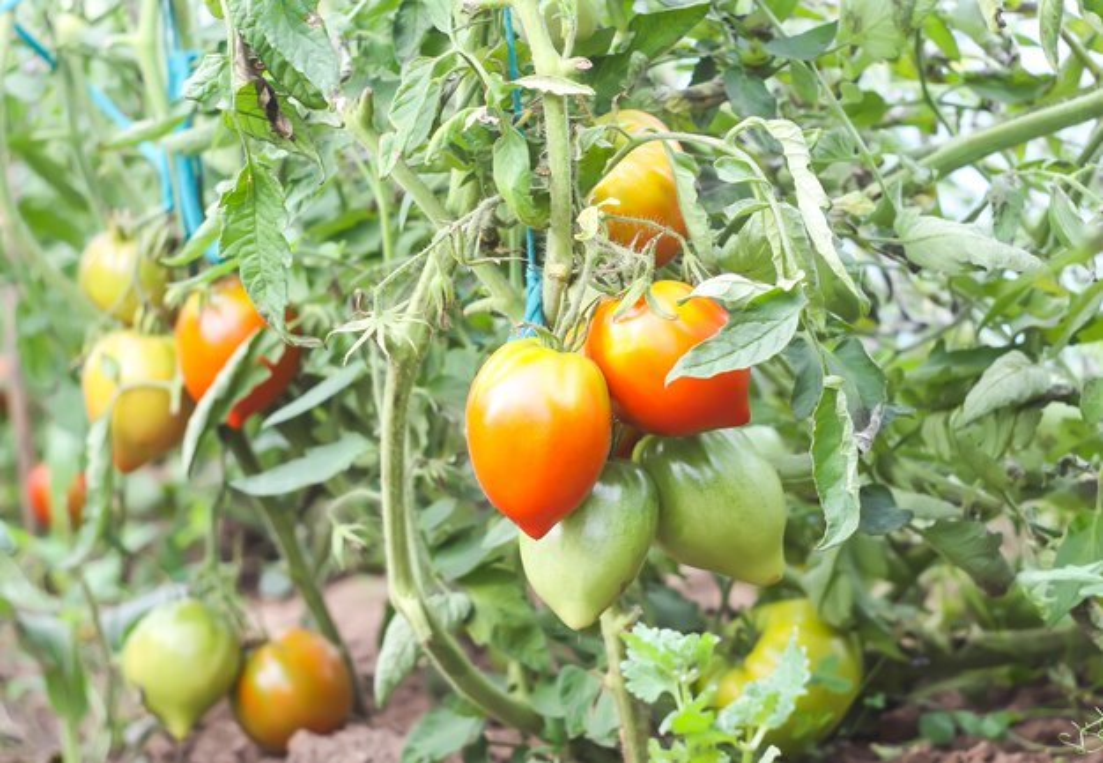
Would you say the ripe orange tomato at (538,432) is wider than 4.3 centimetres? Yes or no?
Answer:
Yes.
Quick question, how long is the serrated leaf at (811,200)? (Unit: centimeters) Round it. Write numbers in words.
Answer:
Eight centimetres.
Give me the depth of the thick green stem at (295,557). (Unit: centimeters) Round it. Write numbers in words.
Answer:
One hundred thirty-nine centimetres.
